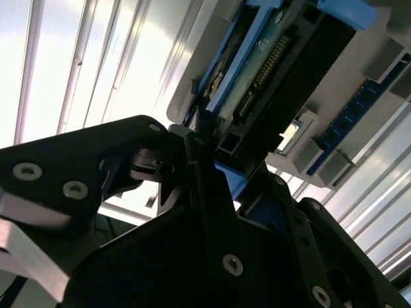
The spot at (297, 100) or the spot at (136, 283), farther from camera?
The spot at (297, 100)
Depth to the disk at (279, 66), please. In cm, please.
~10 centimeters
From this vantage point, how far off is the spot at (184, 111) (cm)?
~24 centimeters
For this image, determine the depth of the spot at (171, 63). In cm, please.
~24 centimeters
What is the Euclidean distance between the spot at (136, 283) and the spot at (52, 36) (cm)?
~25 centimeters
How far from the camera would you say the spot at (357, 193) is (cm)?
~33 centimeters
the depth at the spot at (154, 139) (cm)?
~11 centimeters
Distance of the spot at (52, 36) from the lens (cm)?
~23 centimeters
